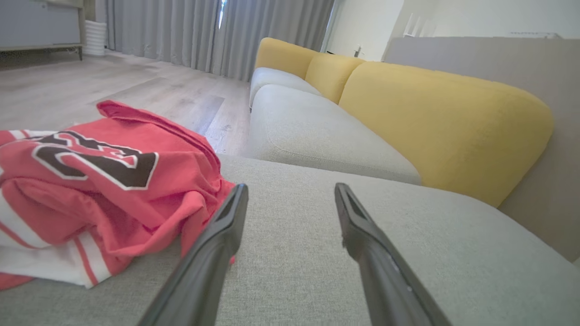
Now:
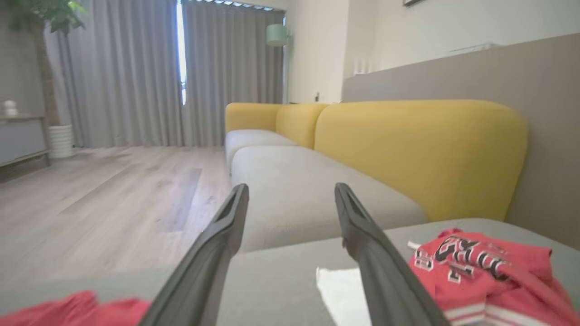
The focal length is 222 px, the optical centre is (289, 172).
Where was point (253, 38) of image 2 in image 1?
out of view
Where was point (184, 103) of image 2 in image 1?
[219, 27]
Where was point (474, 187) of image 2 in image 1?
[476, 168]
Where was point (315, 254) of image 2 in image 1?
[309, 170]
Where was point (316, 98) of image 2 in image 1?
[356, 53]
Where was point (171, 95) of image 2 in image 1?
[208, 15]
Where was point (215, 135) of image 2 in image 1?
[243, 68]
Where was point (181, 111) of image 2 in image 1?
[215, 35]
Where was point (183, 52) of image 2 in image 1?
out of view
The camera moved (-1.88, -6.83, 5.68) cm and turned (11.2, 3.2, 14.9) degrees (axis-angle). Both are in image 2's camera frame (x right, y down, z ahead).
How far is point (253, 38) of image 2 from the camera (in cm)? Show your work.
Match in image 1: out of view, so can't triangulate
Depth by eye ≈ 321.0 cm
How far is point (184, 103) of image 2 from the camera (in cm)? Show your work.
Match in image 1: (219, 27)
Lens distortion: small
Without the rotation = (219, 27) rotated by (-11.2, -3.2, -14.9) degrees = (185, 102)
Shift in x = 185 - 184 = 1 px, too small to triangulate
Depth by eye ≈ 317.7 cm
